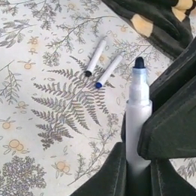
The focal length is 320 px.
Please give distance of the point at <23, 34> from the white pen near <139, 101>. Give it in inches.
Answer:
15.2
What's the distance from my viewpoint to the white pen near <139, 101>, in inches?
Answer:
4.2
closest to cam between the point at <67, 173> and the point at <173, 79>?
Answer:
point at <173, 79>
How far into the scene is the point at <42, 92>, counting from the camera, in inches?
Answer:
17.1
